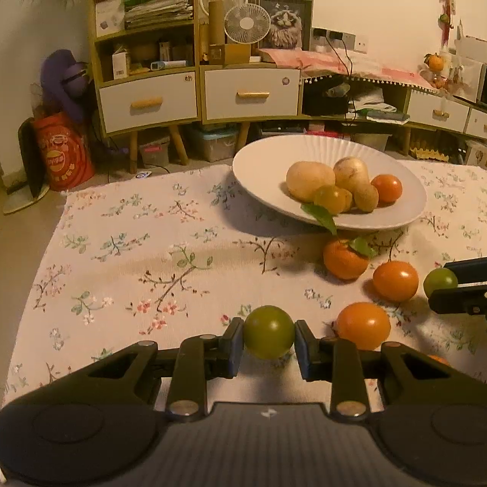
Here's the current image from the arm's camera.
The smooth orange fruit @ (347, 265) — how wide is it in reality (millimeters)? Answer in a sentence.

The smooth orange fruit @ (347, 265) is roughly 25 millimeters across.

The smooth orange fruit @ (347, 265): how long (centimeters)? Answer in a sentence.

The actual length of the smooth orange fruit @ (347, 265) is close to 3.7 centimeters.

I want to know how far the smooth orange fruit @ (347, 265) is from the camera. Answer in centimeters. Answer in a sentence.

The estimated depth of the smooth orange fruit @ (347, 265) from the camera is 21.2 centimeters.

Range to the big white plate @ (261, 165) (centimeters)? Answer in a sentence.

The big white plate @ (261, 165) appears at a camera distance of 30.9 centimeters.

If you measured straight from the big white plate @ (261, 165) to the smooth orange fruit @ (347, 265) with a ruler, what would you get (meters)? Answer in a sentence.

The actual distance between the big white plate @ (261, 165) and the smooth orange fruit @ (347, 265) is close to 0.163 meters.

